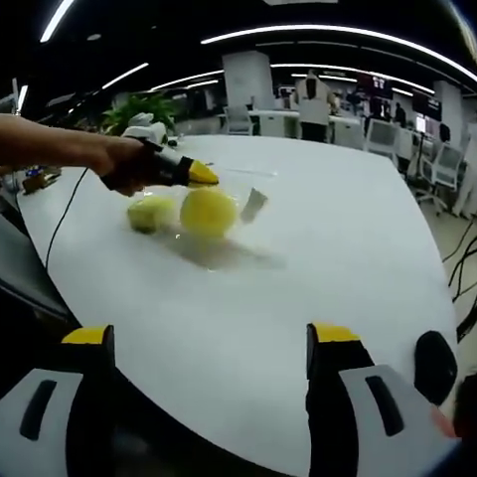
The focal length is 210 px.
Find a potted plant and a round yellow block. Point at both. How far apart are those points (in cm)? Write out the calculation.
Potted plant: at (155, 104), depth ≈ 82.6 cm
Round yellow block: at (209, 211), depth ≈ 31.5 cm
Offset in the image plane ≈ 62.8 cm
Depth offset = 82.6 - 31.5 = 51.1 cm
Straight-line distance = √(offset in the image plane² + depth offset²) = √(62.8² + 51.1²) = 81.0 cm
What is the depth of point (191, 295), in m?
0.27
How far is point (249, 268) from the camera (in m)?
0.29
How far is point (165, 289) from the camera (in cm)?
28.0
